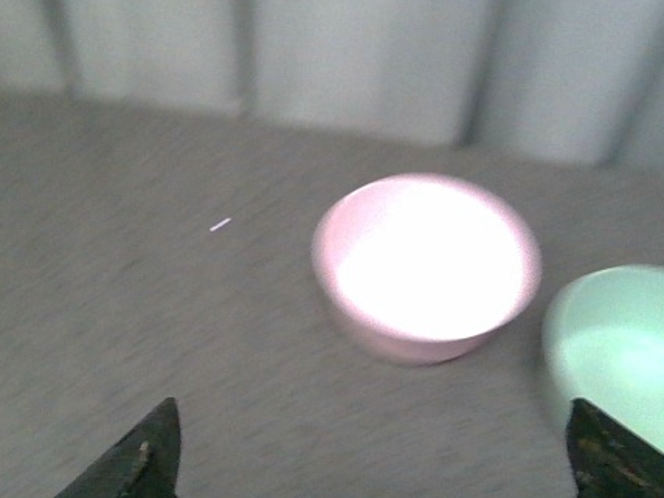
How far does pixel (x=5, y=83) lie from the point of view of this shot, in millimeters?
504 millimeters

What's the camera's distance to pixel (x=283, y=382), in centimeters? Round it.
36 centimeters

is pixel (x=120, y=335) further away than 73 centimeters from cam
No

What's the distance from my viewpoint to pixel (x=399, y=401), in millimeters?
352 millimeters

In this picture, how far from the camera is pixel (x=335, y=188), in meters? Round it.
0.48 meters

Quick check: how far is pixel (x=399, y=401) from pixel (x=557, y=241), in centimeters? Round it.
18 centimeters

